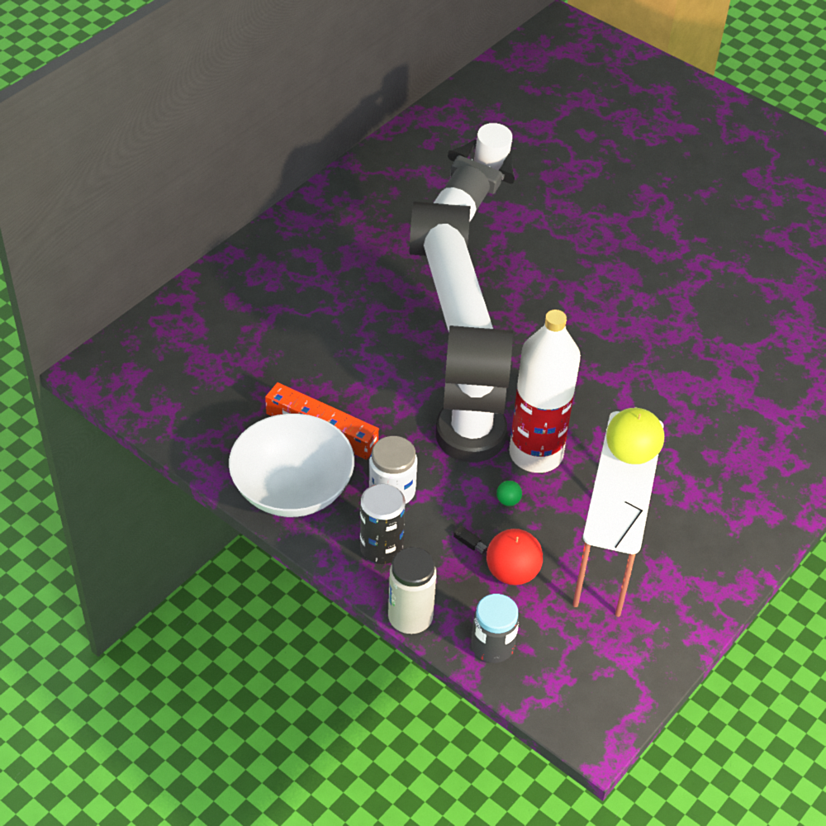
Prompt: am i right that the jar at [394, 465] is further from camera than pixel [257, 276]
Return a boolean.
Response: False

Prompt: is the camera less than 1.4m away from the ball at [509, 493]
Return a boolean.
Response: False

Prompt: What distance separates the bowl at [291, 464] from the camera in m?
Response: It's about 2.47m away.

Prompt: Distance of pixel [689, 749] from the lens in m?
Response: It's roughly 3.14m from the lens.

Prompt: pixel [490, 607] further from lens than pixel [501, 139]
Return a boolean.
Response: False

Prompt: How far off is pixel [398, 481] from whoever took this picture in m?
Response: Estimated at 2.38m.

